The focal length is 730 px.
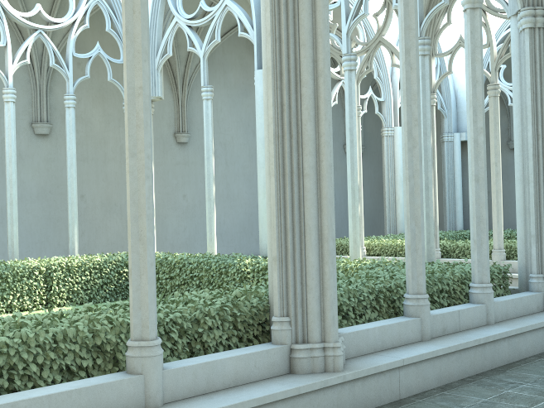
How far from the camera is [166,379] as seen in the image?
4.95 meters

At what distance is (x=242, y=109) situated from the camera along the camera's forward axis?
76.8 feet

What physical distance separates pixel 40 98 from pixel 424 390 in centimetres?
1410

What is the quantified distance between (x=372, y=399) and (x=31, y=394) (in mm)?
2947

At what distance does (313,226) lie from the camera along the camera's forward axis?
5.92m

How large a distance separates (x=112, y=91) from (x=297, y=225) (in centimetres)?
1496

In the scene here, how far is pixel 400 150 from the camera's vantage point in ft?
71.5

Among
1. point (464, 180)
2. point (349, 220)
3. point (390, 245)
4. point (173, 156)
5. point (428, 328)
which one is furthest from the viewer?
point (464, 180)

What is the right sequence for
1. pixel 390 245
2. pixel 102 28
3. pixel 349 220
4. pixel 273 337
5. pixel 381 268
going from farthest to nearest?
1. pixel 102 28
2. pixel 390 245
3. pixel 349 220
4. pixel 381 268
5. pixel 273 337

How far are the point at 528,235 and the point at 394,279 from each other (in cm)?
236

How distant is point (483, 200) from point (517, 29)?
8.79ft

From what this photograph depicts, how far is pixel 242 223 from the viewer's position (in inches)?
915

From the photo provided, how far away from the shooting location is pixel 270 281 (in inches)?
245

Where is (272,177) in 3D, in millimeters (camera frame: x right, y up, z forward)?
(-2, 213, 5914)

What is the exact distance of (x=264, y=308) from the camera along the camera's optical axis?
6285 millimetres

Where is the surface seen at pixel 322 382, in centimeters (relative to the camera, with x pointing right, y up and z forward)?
(38, -136, 561)

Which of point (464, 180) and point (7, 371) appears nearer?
point (7, 371)

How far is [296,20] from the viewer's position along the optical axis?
595 centimetres

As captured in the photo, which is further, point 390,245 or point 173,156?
point 173,156

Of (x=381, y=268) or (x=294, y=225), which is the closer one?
(x=294, y=225)

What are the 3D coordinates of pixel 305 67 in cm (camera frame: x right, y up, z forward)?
(27, 109, 593)

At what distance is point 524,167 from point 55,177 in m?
12.5

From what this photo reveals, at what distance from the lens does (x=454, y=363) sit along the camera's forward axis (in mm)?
7088
